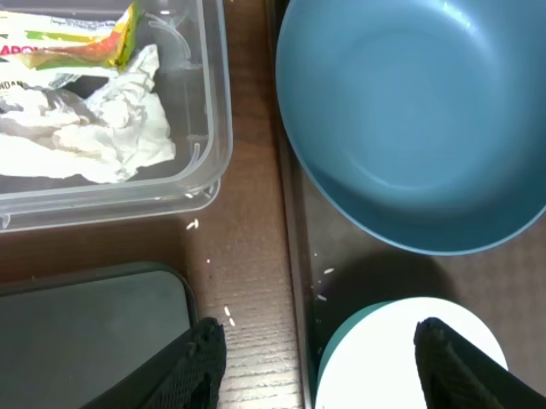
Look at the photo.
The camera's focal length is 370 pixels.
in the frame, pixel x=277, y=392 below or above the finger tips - Below
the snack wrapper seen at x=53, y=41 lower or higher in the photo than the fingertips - Higher
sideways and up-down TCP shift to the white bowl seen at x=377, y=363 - Right 1.5 in / down 4.5 in
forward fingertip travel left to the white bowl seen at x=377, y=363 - 3.6 in
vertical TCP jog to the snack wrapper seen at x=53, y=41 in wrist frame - Up 2.5 in
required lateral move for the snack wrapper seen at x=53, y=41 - Left
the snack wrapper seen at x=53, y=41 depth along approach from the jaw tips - 5.8 in
